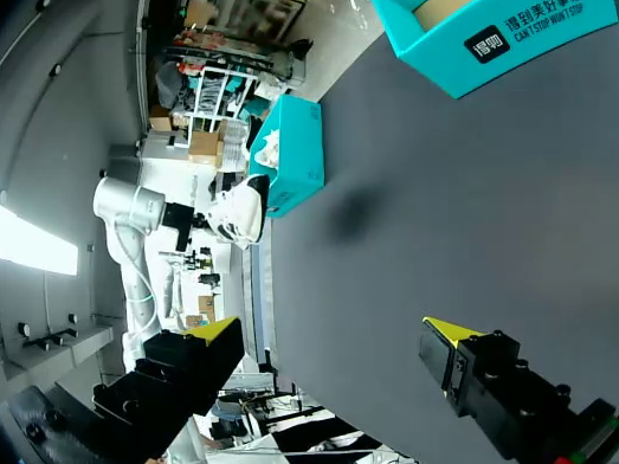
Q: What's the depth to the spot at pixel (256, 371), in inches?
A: It's roughly 94.5 in from the lens.
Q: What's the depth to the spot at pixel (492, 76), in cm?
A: Close to 23.7 cm.
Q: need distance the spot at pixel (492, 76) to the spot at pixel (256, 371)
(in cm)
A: That's roughly 292.4 cm.
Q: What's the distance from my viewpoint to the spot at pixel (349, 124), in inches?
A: The depth is 23.2 in.
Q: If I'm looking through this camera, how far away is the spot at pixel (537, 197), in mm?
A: 206 mm from the camera.
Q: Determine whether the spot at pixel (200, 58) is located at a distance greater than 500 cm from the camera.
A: nope
